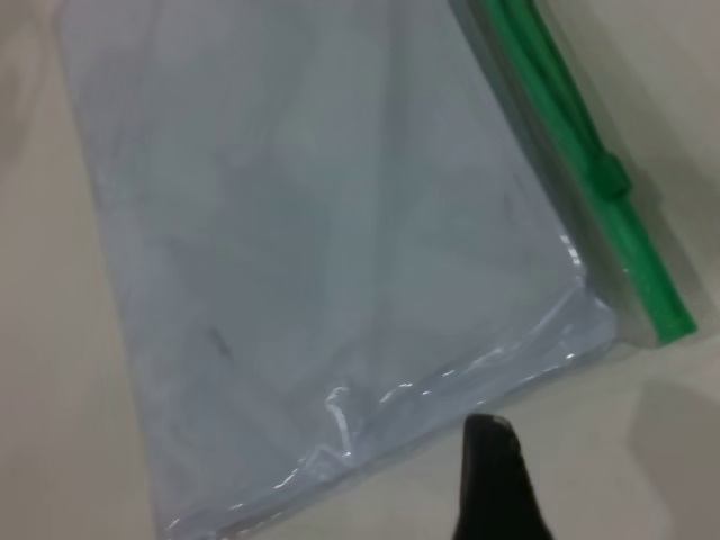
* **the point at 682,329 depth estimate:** 164 millimetres
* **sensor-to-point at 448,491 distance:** 224 millimetres
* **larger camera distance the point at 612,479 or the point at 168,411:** the point at 168,411
